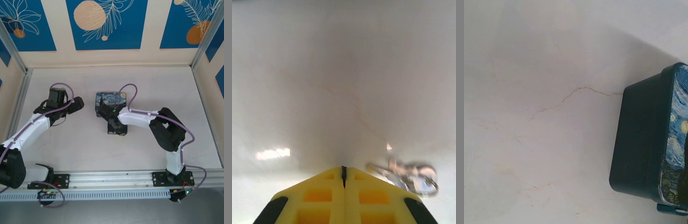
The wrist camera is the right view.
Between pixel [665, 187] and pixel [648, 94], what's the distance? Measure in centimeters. ~9.2 cm
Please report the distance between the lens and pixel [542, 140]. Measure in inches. ~9.1 in
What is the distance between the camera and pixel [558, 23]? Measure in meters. ~0.262 m
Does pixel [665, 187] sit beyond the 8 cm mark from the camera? yes
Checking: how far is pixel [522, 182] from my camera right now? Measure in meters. ~0.215 m
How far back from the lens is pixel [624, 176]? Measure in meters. ~0.234 m
